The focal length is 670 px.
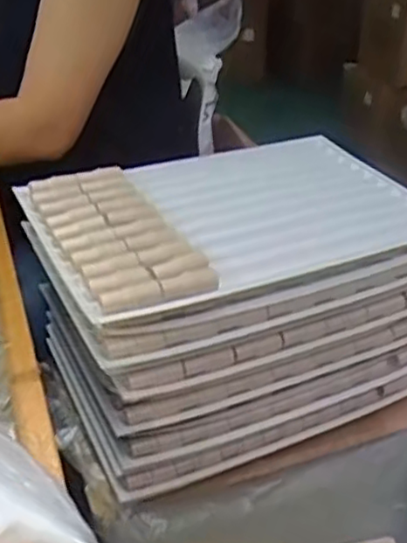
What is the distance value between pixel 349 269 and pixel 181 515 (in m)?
0.338

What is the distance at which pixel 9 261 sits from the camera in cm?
79.5

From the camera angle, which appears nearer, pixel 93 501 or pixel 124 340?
pixel 124 340

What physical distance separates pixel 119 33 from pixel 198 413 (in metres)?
0.514

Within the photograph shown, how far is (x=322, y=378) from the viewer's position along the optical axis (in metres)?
0.801

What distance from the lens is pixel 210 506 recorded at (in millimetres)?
768

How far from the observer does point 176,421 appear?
727 mm

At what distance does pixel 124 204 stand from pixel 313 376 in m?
0.300

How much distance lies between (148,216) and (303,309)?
201 mm

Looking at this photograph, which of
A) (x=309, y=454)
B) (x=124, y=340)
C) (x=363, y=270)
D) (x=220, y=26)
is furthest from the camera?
(x=220, y=26)

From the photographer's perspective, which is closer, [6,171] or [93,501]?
[93,501]

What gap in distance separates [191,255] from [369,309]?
0.787 ft

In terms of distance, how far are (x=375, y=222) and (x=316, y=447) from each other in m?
0.301

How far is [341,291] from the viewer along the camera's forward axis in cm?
73.3

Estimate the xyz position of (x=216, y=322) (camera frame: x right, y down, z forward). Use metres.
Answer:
(0.013, 0.052, 0.679)

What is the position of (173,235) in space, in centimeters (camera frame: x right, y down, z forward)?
(-3.1, -3.8, 71.3)

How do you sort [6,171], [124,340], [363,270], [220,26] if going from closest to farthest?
[124,340] → [363,270] → [6,171] → [220,26]

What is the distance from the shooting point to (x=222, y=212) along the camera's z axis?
0.790 m

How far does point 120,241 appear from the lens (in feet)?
2.285

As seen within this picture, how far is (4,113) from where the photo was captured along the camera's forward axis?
3.023 ft

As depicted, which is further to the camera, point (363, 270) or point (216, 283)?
point (363, 270)

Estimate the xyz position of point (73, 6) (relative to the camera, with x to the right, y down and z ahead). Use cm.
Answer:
(-16.3, -33.4, 87.0)

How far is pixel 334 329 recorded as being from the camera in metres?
0.762
